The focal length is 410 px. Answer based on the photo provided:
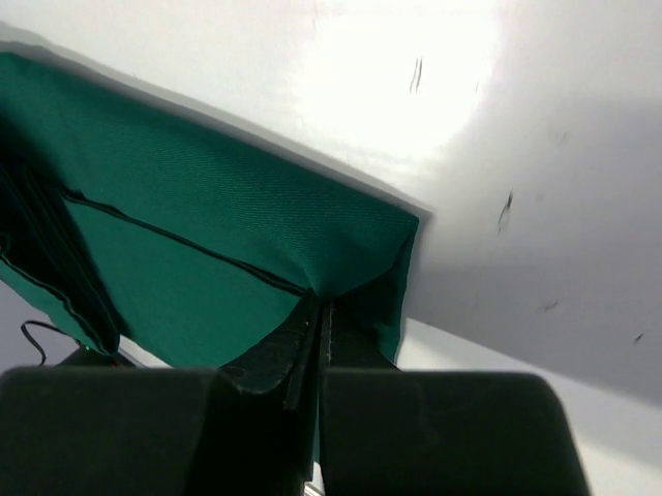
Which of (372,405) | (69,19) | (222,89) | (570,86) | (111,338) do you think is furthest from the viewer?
(111,338)

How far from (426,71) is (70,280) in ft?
0.945

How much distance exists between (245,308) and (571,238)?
0.143 m

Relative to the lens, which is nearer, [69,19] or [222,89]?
[222,89]

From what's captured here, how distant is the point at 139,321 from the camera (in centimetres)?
29.1

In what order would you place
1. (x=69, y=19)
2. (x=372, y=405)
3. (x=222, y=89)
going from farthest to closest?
1. (x=69, y=19)
2. (x=222, y=89)
3. (x=372, y=405)

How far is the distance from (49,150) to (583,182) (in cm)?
23.5

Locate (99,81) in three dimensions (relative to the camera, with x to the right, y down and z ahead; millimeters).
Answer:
(-95, -65, 159)

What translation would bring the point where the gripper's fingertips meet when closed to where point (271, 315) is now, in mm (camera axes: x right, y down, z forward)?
(-25, 13, 32)

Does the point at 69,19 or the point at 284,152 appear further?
the point at 69,19

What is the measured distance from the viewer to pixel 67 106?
0.554 feet

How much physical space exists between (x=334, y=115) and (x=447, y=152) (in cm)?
3.1

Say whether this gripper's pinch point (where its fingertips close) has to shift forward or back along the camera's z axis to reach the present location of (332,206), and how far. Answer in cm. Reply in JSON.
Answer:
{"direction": "back", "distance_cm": 2.9}

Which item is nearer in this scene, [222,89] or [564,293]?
[564,293]

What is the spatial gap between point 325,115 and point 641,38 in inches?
2.64

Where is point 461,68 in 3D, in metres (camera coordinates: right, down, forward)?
(0.024, -0.035, 0.080)

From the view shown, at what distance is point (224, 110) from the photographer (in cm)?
12.7

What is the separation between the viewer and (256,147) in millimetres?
131

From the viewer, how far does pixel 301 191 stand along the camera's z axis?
12.3 centimetres

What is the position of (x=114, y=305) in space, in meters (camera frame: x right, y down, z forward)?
(-0.165, 0.044, 0.296)

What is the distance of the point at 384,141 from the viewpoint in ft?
0.331

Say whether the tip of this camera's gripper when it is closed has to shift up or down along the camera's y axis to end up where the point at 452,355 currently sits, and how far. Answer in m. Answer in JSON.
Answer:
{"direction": "down", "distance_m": 0.019}

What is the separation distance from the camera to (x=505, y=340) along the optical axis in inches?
4.70

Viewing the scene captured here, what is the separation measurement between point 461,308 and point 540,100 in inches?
2.57

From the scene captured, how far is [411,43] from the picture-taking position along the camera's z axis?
0.270 feet

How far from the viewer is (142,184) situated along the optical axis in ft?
0.564

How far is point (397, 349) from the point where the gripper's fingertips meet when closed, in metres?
0.036
